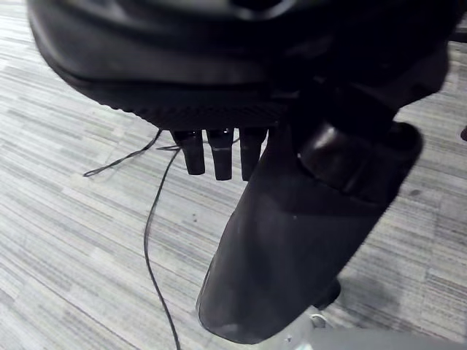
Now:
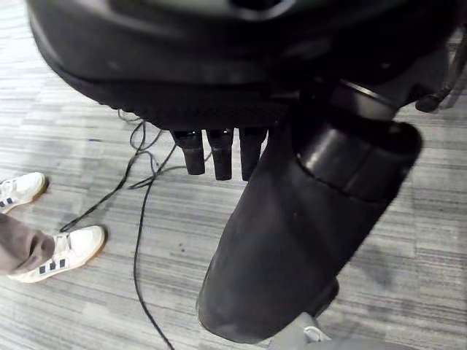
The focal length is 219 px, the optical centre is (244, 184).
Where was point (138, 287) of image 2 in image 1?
[146, 244]
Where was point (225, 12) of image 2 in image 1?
on the gripper
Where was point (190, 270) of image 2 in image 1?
[198, 240]
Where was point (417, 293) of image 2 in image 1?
[417, 316]
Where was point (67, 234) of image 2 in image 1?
[90, 180]
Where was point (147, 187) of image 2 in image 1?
[174, 153]
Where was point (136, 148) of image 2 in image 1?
hidden
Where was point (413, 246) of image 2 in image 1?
[425, 271]
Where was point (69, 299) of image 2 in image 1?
[79, 240]
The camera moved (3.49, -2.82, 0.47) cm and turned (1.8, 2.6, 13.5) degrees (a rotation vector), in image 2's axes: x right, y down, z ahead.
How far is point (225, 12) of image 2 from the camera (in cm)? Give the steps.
Match in image 1: it moves with the camera, so can't triangulate
Depth by eye: about 4.0 cm
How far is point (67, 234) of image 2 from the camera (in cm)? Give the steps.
Match in image 1: (90, 180)
Lens distortion: small
Corrected for the turn = (90, 180) rotated by (-1.8, -2.6, -13.5) degrees = (79, 225)
Shift in x = 79 - 67 = 12 px
Pixels from centre = 79 - 244 = -165 px
Depth = (focal length * move right - pixels from centre * move ahead) / shift = (219 * 3.49 - (-165) * 0.47) / 12 = (764.31 - (-77.55)) / 12 = 841.86 / 12 = 70.2 cm
